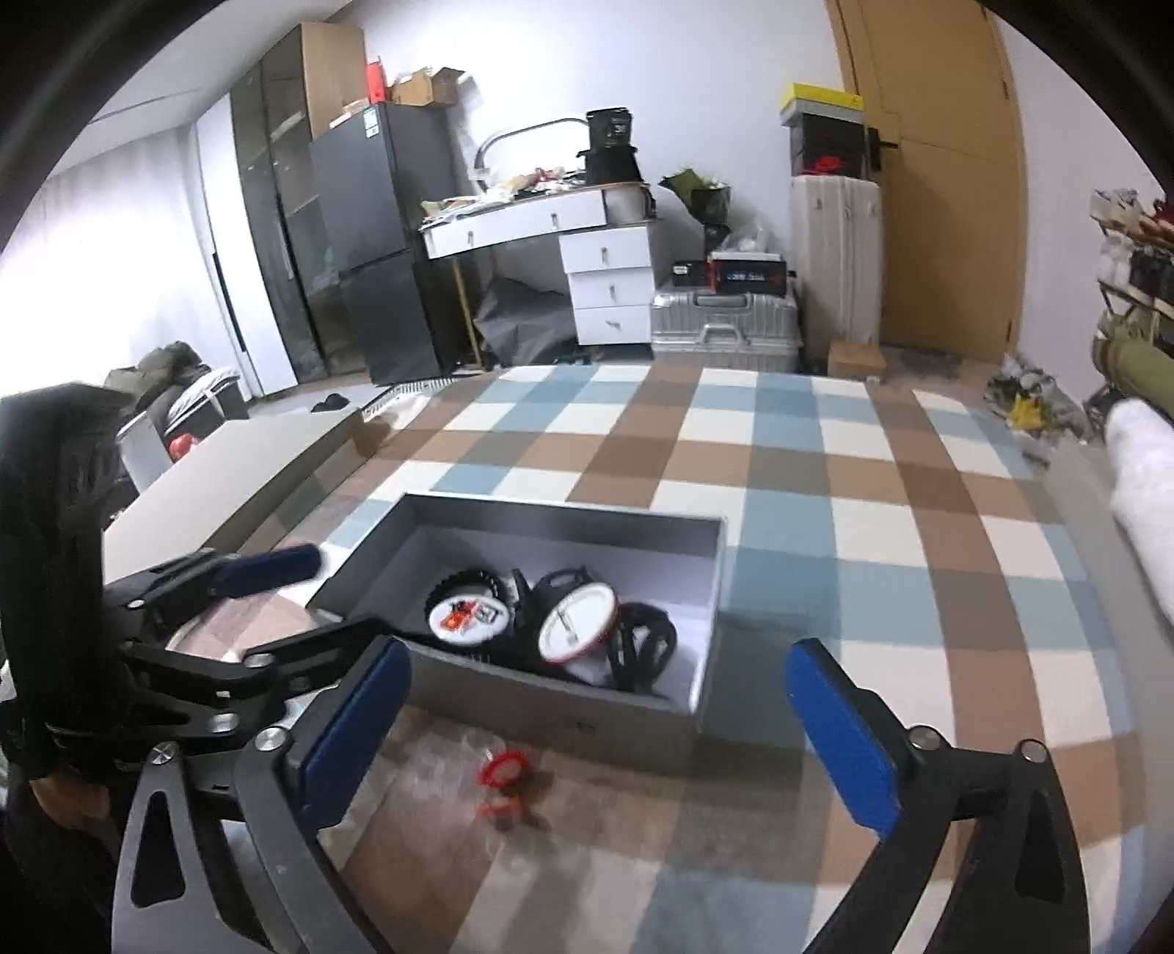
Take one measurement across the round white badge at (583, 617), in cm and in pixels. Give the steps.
True size ≈ 4.1 cm
Edge pixels: (543, 658), (612, 589)
Apparent size = √((612 - 543)² + (658 - 589)²) = 98 px
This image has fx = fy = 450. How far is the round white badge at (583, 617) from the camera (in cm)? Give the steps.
Depth = focal length × true size / apparent size = 450 × 4.1 / 98 = 18.8 cm
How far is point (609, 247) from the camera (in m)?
1.438
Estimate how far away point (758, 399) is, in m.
0.428
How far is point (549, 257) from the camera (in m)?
1.921
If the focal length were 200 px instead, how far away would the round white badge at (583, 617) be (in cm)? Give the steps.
Depth = focal length × true size / apparent size = 200 × 4.1 / 98 = 8.4 cm
